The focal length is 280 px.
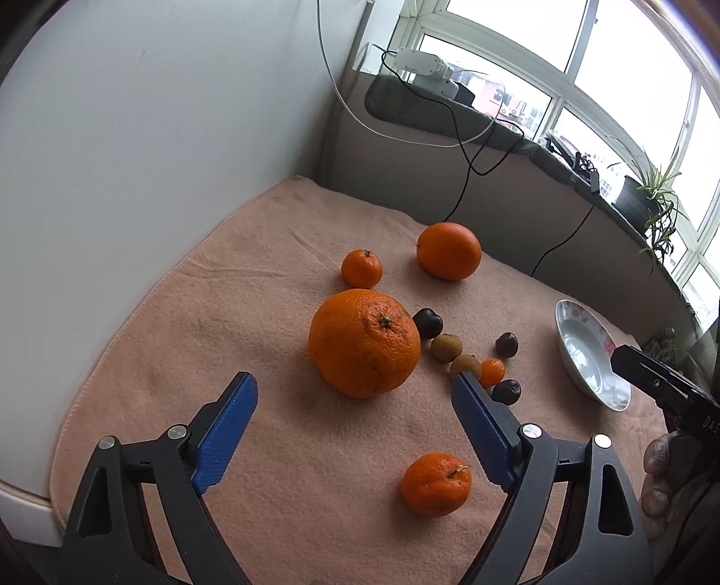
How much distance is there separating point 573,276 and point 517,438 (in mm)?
631

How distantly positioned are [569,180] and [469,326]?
409 millimetres

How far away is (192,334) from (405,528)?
0.610 feet

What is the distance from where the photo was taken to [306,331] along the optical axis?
0.202m

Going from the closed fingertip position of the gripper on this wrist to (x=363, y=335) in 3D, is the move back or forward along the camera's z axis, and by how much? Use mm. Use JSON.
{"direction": "forward", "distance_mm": 21}

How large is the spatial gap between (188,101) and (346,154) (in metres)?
0.388

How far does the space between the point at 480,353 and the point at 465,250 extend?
108mm

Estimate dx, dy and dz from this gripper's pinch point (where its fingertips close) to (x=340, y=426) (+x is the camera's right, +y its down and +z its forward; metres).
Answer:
(-0.008, 0.044, 0.027)

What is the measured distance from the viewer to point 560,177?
379 millimetres

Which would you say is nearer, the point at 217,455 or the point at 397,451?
the point at 217,455

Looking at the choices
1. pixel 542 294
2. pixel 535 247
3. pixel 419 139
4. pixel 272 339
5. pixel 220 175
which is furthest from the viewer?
pixel 535 247

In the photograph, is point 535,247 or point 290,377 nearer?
point 290,377

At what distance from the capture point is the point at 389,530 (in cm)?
11.5

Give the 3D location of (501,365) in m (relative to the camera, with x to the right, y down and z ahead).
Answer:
(0.124, 0.056, 0.207)

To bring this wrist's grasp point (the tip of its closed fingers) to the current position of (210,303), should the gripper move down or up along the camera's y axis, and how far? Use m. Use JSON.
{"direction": "up", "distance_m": 0.032}

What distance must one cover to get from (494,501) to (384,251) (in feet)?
0.868

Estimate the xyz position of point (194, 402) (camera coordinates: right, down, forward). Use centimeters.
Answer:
(-9.6, 6.2, 13.7)

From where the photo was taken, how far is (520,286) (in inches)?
13.68

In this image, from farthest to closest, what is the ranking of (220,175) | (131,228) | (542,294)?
(542,294) > (220,175) > (131,228)

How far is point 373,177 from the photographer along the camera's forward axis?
48.4cm

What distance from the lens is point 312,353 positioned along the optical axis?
16.6 centimetres

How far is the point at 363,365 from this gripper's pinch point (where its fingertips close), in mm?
19

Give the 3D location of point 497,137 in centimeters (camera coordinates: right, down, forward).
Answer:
(24.9, -28.3, 37.5)

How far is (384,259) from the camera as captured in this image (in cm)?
29.3

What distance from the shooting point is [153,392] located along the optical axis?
0.131 metres

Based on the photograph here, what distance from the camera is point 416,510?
11.8cm

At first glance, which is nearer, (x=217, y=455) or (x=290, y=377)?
(x=217, y=455)
